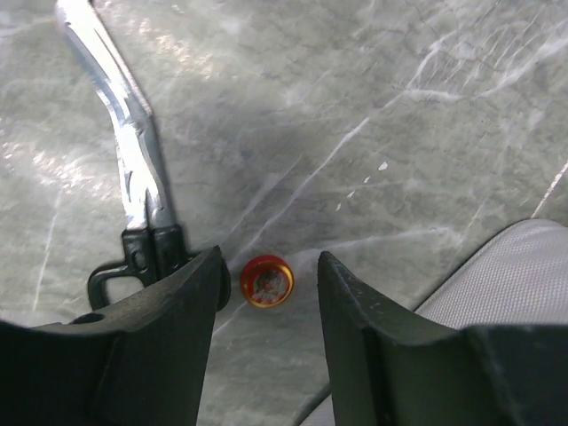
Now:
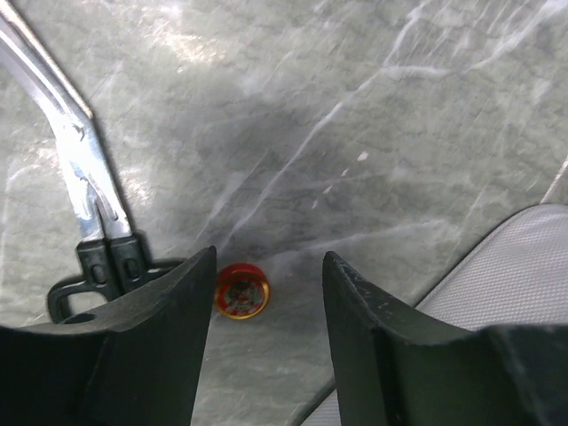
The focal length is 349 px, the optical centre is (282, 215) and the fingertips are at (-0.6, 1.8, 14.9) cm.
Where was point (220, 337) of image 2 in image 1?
[243, 327]
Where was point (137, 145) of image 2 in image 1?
[187, 142]
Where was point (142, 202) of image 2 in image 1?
[186, 196]
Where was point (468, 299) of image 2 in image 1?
[467, 299]
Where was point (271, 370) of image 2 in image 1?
[285, 361]
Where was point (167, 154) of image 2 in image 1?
[213, 153]
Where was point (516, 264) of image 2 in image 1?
[511, 269]
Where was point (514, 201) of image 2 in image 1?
[509, 214]
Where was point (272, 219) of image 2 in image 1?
[300, 218]
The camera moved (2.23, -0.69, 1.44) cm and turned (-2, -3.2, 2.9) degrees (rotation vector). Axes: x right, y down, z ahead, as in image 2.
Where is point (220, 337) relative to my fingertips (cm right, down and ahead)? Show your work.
Match in image 1: (243, 327)
Lens distortion: small
Corrected for the turn = (243, 327) rotated by (2, 3.2, -2.9) degrees = (268, 315)
Shift in x = 268 - 220 = 48 px
Pixels from centre = 268 - 282 = -14 px
Depth = (focal length * move right - pixels from centre * move ahead) / shift = (349 * 2.23 - (-14) * 1.44) / 48 = (778.27 - (-20.16)) / 48 = 798.43 / 48 = 16.6 cm
Right of the camera = (x - centre x) * depth / focal length = (220 - 282) * 16.6 / 349 = -2.9 cm
Down from the camera = (y - centre y) * depth / focal length = (337 - 215) * 16.6 / 349 = 5.8 cm
Offset = (right, down, depth) - fingertips = (-2.9, 5.8, 16.6) - (-0.6, 1.8, 14.9) = (-2.3, 4.0, 1.7) cm
Between the fingers? no
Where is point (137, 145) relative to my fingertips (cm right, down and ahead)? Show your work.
Match in image 1: (187, 142)
Lens distortion: small
Corrected for the turn = (187, 142) rotated by (2, 3.2, -2.9) degrees = (203, 135)
Shift in x = 203 - 137 = 66 px
Pixels from centre = 203 - 282 = -79 px
Depth = (focal length * move right - pixels from centre * move ahead) / shift = (349 * 2.23 - (-79) * 1.44) / 66 = (778.27 - (-113.76)) / 66 = 892.03 / 66 = 13.5 cm
Right of the camera = (x - centre x) * depth / focal length = (137 - 282) * 13.5 / 349 = -5.6 cm
Down from the camera = (y - centre y) * depth / focal length = (145 - 215) * 13.5 / 349 = -2.7 cm
Offset = (right, down, depth) - fingertips = (-5.6, -2.7, 13.5) - (-0.6, 1.8, 14.9) = (-5.0, -4.5, -1.4) cm
Between the fingers? no
